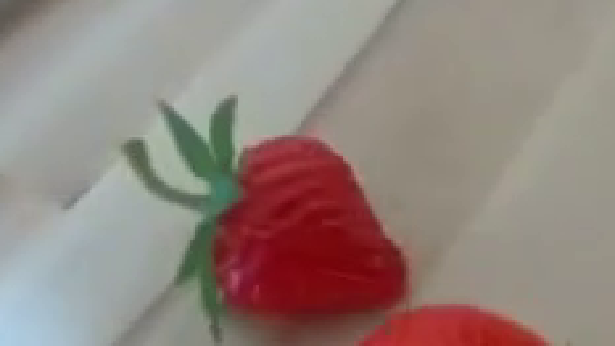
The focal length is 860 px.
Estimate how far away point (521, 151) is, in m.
0.171
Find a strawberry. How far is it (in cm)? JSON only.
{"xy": [289, 254], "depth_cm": 14.5}
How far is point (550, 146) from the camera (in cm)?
17.0
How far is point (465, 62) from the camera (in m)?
0.190
